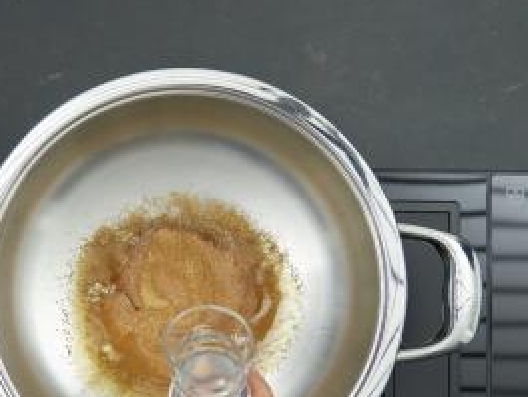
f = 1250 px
viewer distance to the brown caramel seen at 164,288: 29.8 inches
lens-to-stainless steel pot seen at 158,162 distance: 30.2 inches
farther item, the clear glass of water seen at 210,390 vs the point at 92,188: The point at 92,188
the pot rim seen at 214,88 distance to camera: 28.3 inches
the brown caramel seen at 164,288–the stainless steel pot seen at 158,162 distance: 3.1 inches
the glass rim seen at 206,310 camera range: 28.9 inches
depth to the pot side handle seen at 455,292: 28.1 inches
measured depth of the point at 248,256: 30.3 inches
